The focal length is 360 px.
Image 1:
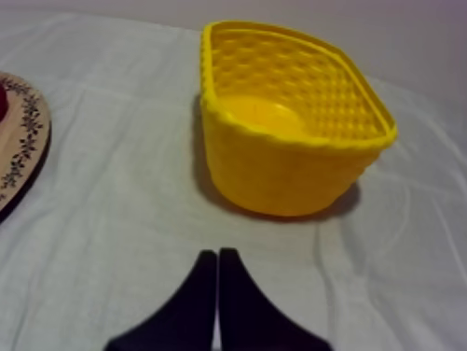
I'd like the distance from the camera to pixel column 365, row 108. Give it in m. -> 0.351
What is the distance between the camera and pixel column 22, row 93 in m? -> 0.368
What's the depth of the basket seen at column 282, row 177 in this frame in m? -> 0.283
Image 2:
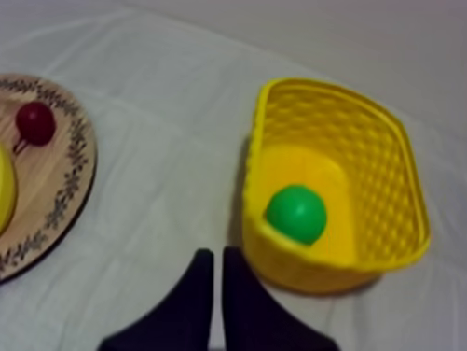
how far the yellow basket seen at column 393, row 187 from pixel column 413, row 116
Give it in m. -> 0.255
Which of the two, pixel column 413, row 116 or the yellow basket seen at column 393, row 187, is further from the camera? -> pixel column 413, row 116
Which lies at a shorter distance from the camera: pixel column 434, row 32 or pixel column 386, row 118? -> pixel column 386, row 118
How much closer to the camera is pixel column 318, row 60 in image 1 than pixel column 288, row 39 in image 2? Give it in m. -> 0.119
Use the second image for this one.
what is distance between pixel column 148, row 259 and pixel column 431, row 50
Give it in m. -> 0.489
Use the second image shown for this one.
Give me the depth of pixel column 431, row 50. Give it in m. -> 0.472
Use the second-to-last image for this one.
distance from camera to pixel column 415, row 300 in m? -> 0.298
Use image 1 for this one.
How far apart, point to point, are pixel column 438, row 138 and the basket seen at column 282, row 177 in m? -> 0.374
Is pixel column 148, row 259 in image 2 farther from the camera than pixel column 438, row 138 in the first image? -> No.
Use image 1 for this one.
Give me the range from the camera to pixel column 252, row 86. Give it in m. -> 0.449
